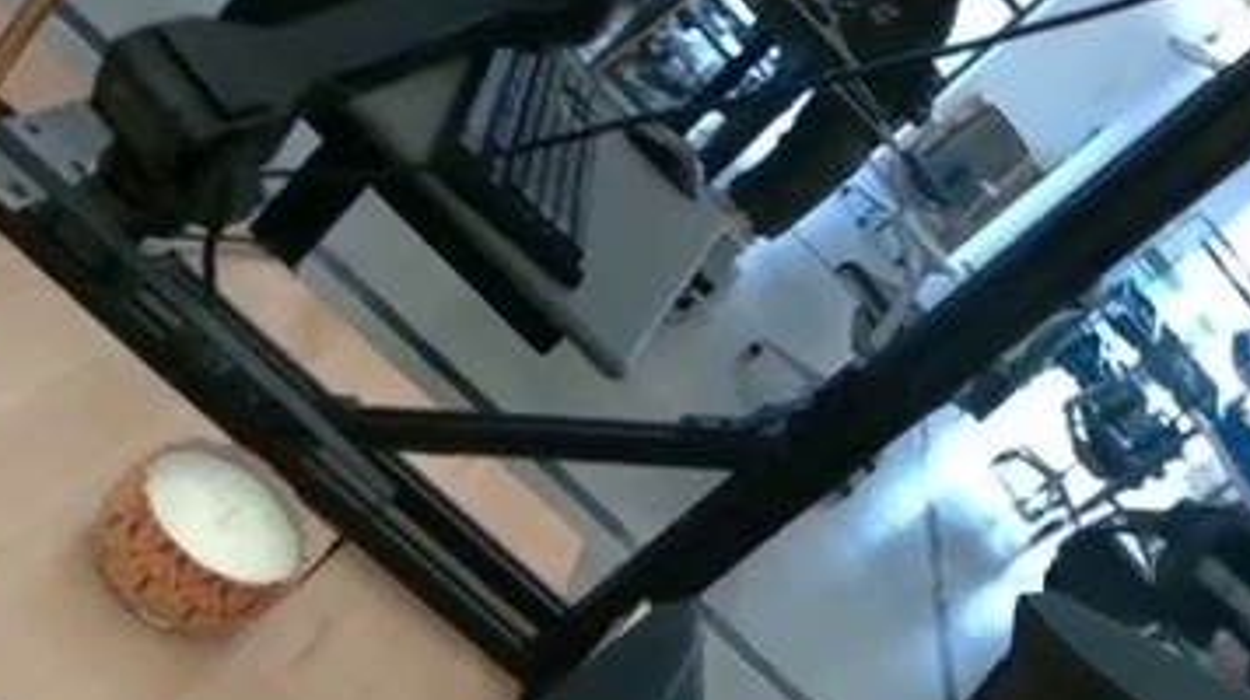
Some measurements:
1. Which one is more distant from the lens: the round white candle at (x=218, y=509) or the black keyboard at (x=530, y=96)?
the black keyboard
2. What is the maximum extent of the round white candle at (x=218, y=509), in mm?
about 57 mm
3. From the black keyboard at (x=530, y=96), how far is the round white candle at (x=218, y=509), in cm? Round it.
about 82 cm
